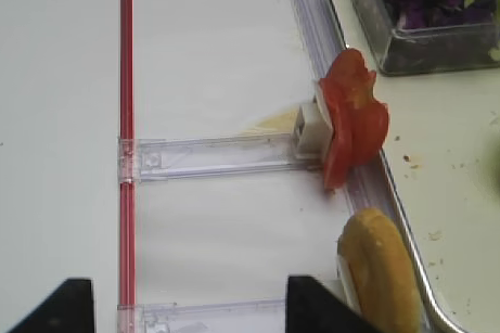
Q1. How far do the arm's fingertips sit from the tray stand tomato slices located at (350, 118)?
A1. That's about 27.8 centimeters.

